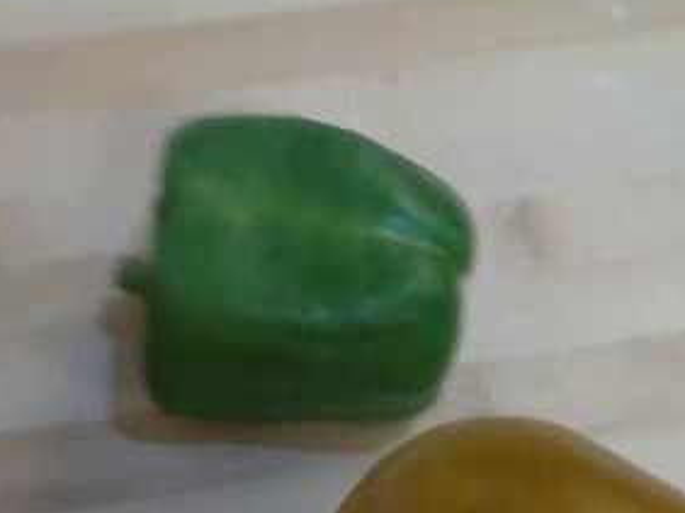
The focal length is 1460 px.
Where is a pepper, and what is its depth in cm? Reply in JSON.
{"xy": [309, 256], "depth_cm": 34.4}
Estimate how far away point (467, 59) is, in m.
0.448
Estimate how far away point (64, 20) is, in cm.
44.7
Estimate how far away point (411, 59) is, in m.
0.447
